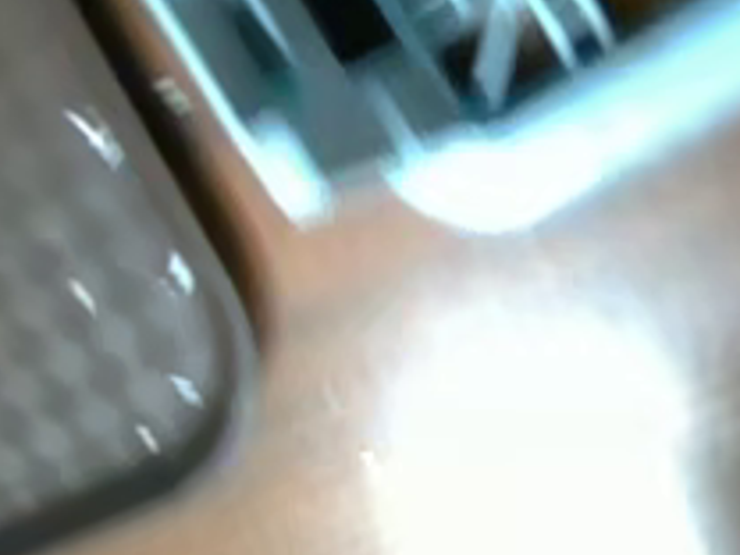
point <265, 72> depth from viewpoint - 0.188 metres.
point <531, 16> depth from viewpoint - 0.250 metres.
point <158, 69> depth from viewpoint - 0.283 metres.
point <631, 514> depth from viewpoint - 0.289 metres.
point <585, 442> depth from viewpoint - 0.287 metres.
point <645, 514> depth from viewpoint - 0.288 metres.
